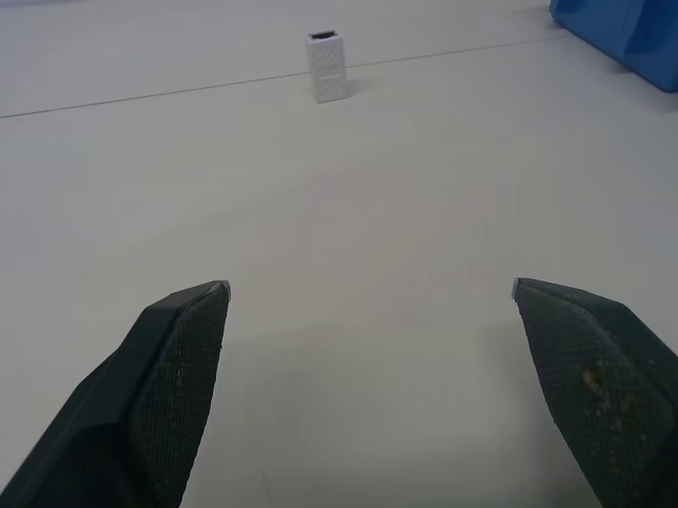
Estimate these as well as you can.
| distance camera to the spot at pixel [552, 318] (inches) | 3 |
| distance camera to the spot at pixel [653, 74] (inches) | 9 |
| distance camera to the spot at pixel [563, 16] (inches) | 11 |
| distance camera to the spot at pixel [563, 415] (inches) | 3 |
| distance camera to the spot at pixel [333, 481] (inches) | 4 |
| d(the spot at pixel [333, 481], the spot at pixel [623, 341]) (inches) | 3 |
